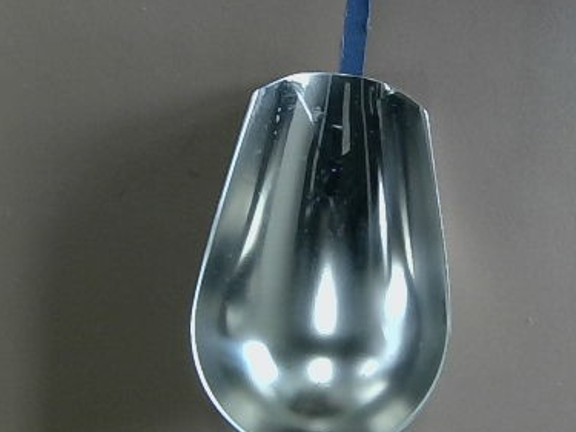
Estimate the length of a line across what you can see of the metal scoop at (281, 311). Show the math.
Real size ≈ 10.0 cm
Opposite edges: (192, 311), (446, 311)
Size in pixels = 446 − 192 = 254 px
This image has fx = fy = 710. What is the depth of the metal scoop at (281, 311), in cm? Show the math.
Distance from the camera = focal length × real size ÷ size in pixels = 710 × 10.0 ÷ 254 = 28.0 cm
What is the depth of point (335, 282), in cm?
27.5
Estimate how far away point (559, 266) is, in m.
0.304
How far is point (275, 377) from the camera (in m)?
0.273
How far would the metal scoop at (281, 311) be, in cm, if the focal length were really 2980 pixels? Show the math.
Distance from the camera = focal length × real size ÷ size in pixels = 2980 × 10.0 ÷ 254 = 117.3 cm
